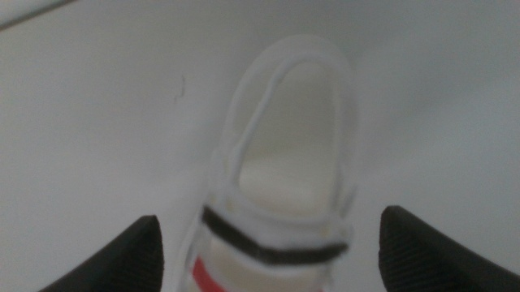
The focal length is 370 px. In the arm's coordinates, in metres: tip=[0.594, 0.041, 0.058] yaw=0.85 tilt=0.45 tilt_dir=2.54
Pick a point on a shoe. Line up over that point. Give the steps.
Shoe: at (283, 178)
Spot straight below the gripper: (275, 236)
Gap right in the image: about 0.003 m
Gap up in the image: about 0.018 m
Image right, in the arm's axes = (cos(yaw), sin(yaw)) = (cos(0.85), sin(0.85)) = (0.660, 0.751)
Image up, in the arm's axes = (-sin(yaw), cos(yaw)) = (-0.751, 0.660)
Move = gap right * image right + gap up * image up = 0.003 * (0.660, 0.751) + 0.018 * (-0.751, 0.660) = (-0.012, 0.014) m
Goal = tip + move = (0.594, 0.041) + (-0.012, 0.014) = (0.582, 0.055) m
Length of the move = sqrt((-0.012)^2 + 0.014^2) = 0.018 m
Lined up before the move (within 0.02 m)? 0.018 < 0.02, so yes
